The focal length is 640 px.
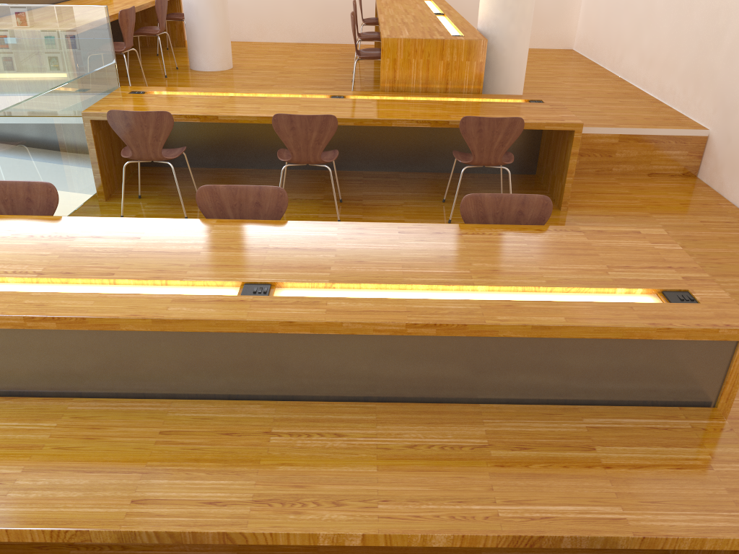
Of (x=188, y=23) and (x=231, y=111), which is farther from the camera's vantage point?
(x=188, y=23)

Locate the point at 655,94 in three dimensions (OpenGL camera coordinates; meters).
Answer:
(2.60, 1.66, -5.81)

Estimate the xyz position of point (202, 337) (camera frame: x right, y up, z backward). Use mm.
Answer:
(-523, -191, -2002)

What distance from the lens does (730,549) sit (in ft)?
5.53

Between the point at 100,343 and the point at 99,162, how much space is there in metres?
2.58

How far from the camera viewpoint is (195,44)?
6263 mm

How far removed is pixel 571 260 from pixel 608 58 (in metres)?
5.45

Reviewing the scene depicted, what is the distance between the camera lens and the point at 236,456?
188 centimetres

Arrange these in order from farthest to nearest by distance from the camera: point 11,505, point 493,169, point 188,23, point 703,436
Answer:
point 188,23, point 493,169, point 703,436, point 11,505

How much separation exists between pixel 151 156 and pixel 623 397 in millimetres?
3037

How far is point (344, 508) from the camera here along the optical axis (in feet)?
5.64

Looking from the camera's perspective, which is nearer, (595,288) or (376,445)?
(376,445)

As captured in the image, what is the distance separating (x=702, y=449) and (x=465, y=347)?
30.6 inches

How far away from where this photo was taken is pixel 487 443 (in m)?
1.95

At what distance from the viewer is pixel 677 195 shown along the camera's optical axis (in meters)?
4.67

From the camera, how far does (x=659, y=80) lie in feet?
18.9

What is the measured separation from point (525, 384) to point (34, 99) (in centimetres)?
318

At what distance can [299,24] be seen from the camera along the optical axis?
26.0ft

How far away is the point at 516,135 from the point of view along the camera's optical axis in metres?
3.87

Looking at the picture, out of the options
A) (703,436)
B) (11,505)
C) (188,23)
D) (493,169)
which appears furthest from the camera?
(188,23)

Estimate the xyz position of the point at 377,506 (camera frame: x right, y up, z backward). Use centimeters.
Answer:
(2, -62, -173)

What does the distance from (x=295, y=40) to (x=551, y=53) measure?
315 cm

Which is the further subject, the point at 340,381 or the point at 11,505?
the point at 340,381
